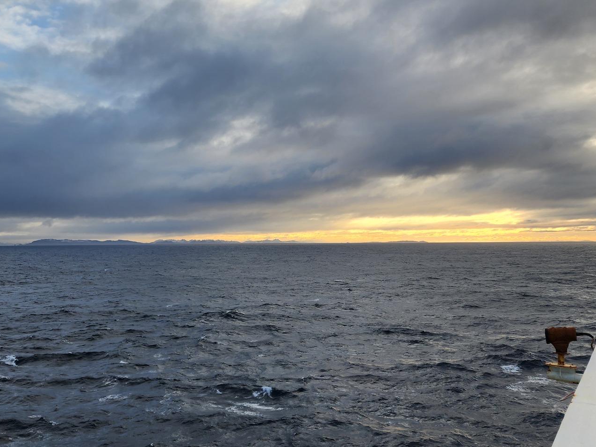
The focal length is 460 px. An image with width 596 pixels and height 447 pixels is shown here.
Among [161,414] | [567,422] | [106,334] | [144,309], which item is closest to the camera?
[567,422]

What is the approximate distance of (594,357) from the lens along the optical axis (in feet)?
34.2

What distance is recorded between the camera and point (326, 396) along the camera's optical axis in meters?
23.1

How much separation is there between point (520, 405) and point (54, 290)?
70889 mm

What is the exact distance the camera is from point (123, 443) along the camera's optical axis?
683 inches

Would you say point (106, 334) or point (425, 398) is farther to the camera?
point (106, 334)

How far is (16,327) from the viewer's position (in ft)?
128

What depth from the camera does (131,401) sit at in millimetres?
21676

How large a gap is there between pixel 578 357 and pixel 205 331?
2610 cm

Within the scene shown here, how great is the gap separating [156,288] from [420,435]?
6126 cm

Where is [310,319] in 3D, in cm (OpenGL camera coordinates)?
(96, -939, -4512)

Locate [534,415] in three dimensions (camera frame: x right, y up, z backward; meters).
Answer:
(10.38, -8.61, -22.15)

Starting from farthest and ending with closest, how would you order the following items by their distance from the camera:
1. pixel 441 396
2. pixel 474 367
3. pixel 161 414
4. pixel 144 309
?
1. pixel 144 309
2. pixel 474 367
3. pixel 441 396
4. pixel 161 414

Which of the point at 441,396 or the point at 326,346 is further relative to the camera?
the point at 326,346

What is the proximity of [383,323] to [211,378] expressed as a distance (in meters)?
21.9

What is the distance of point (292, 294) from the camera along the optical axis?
66.9 m

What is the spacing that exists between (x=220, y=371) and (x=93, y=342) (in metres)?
13.3

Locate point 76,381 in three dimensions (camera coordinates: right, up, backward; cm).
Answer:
(-1263, -904, -2443)

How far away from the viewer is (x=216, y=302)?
57646 millimetres

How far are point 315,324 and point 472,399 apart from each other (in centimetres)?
1998

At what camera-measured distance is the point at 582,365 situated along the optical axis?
28520mm

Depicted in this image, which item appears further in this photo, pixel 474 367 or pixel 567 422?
pixel 474 367

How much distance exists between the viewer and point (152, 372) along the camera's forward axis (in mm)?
26312
